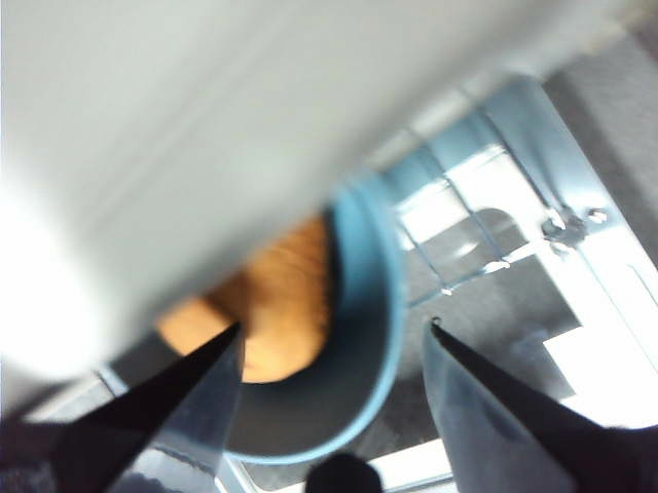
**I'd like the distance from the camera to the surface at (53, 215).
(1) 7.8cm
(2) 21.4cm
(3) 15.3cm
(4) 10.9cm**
(4)

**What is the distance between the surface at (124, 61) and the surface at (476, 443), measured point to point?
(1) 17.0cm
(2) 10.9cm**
(2)

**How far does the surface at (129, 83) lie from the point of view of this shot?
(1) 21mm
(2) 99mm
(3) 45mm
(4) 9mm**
(2)

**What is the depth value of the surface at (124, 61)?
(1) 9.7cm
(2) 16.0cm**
(1)

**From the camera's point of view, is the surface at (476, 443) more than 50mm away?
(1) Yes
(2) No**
(1)

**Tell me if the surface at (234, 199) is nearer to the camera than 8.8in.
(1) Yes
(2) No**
(1)

